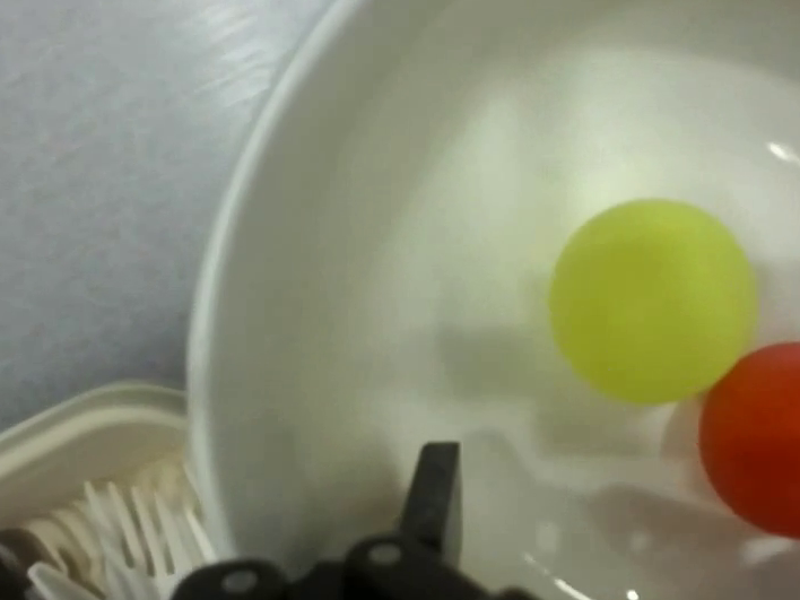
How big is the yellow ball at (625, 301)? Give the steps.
Real size ~ 4.4 cm
Endpoints: (548, 301), (756, 301)
Apparent size = 756 - 548 = 208 px
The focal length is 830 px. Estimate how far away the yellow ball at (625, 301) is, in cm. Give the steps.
Distance = focal length * real size / apparent size = 830 * 4.4 / 208 = 17.6 cm
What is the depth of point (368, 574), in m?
0.111
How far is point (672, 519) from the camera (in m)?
0.193
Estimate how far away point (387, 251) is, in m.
0.165
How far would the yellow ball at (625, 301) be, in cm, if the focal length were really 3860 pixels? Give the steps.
Distance = focal length * real size / apparent size = 3860 * 4.4 / 208 = 81.7 cm
